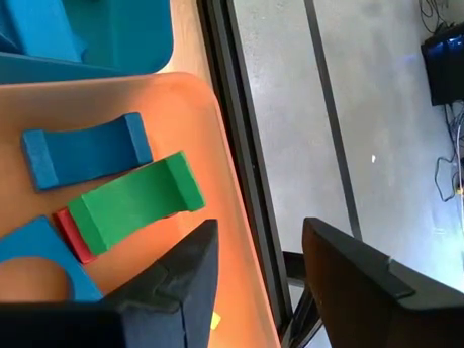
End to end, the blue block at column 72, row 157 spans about 59 millimetres.
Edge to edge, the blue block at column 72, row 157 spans 27 millimetres.
